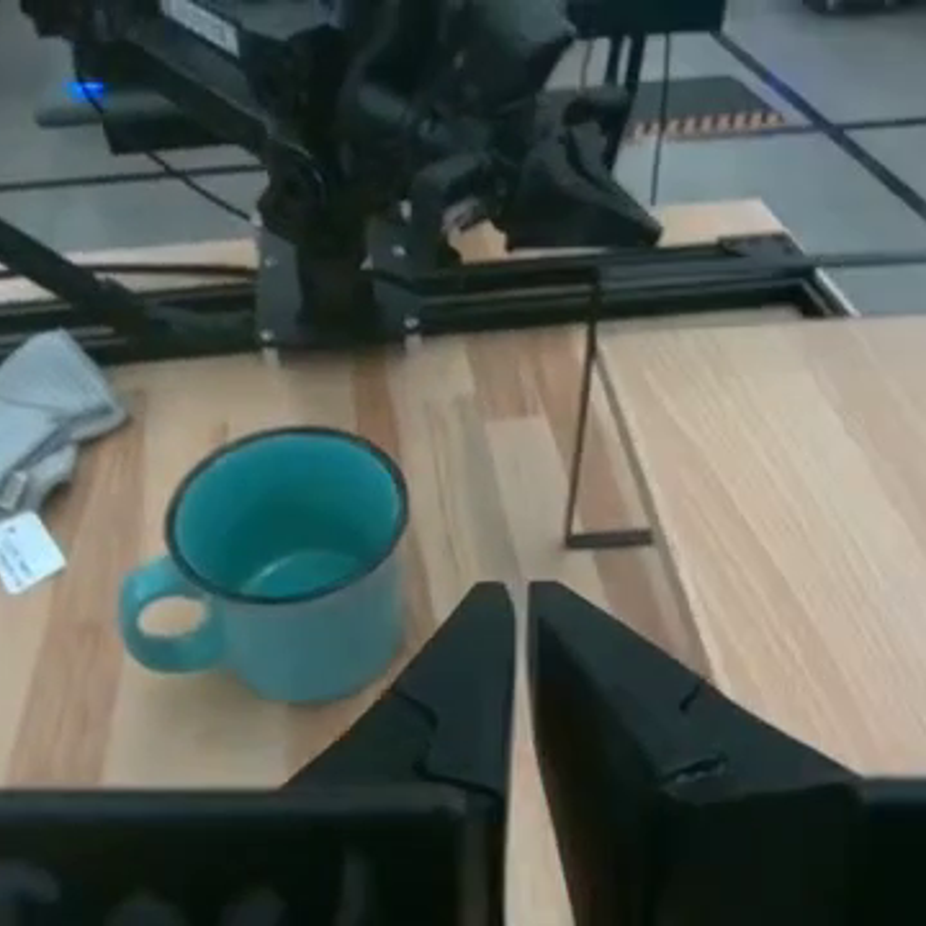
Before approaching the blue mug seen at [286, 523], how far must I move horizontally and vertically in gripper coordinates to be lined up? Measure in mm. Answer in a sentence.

The gripper should go 92 mm to the left and 133 mm down.

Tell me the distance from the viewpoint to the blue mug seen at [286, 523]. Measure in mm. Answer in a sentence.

The z-distance from the camera to the blue mug seen at [286, 523] is 455 mm.

